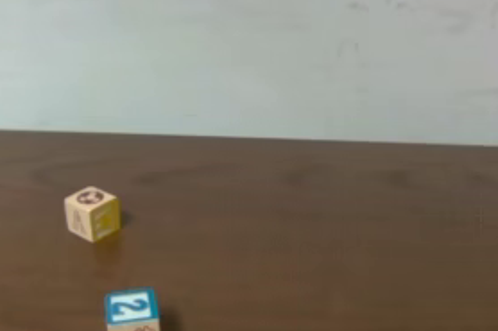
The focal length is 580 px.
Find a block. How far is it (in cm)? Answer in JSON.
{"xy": [131, 305], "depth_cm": 33.9}
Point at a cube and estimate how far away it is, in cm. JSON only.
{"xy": [92, 204], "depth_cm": 44.5}
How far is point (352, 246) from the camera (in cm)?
44.0
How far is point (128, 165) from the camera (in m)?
0.57
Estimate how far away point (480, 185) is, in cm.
51.7
